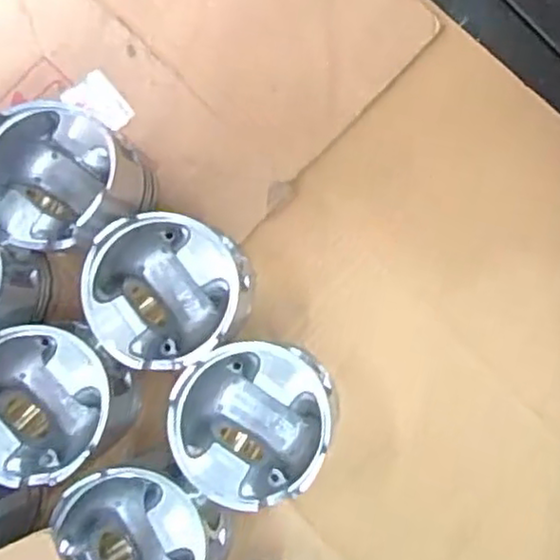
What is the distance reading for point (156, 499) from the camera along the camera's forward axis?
494mm

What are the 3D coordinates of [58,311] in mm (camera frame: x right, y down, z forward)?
(-186, 25, 587)

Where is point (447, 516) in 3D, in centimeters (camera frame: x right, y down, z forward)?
(13.3, 18.6, 53.7)

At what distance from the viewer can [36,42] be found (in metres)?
0.618

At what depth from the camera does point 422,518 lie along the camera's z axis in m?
0.537

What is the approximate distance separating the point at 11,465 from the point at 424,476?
0.306 meters

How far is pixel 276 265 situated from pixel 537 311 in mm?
220

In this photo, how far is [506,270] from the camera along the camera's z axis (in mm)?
549

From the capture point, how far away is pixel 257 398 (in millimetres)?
532

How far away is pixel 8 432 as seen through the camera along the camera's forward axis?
0.505m

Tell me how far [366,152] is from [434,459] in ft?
0.850

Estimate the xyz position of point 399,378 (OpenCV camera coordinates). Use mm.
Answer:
(98, 80, 548)

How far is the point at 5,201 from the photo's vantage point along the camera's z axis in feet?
1.687

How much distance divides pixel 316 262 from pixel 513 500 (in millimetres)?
247

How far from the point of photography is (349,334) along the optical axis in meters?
0.557

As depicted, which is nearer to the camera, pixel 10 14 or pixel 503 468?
pixel 503 468

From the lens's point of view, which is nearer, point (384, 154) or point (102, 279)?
point (102, 279)

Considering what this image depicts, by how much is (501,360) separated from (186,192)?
0.300 metres

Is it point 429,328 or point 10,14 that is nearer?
point 429,328

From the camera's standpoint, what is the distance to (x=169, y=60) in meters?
0.599

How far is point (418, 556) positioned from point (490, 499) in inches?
2.82
